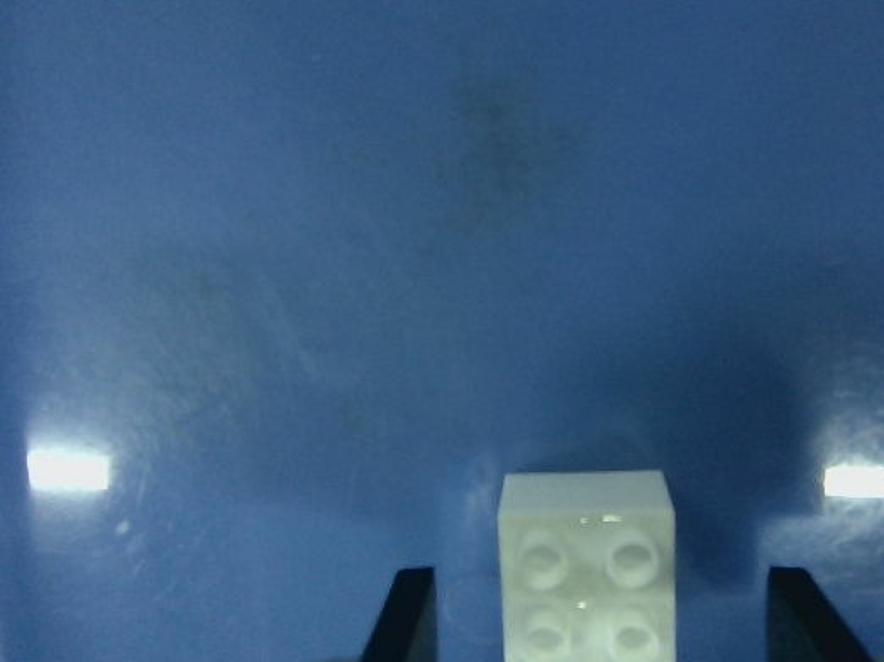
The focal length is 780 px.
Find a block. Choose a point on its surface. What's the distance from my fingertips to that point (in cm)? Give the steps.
Where the fingertips would meet: at (607, 597), depth ≈ 16.0 cm
Block: at (585, 537), depth ≈ 15.0 cm
Ahead = object depth - fingertip depth = 15.0 - 16.0 = -1.0 cm
Right of the fingertips ≈ -0.5 cm
Down from the fingertips ≈ -1.5 cm
Distance = √(ahead² + right² + down²) = √((-1.0)² + (-0.5)² + (-1.5)²) = 1.9 cm
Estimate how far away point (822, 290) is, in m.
0.159
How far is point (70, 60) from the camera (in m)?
0.156
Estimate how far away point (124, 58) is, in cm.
15.6
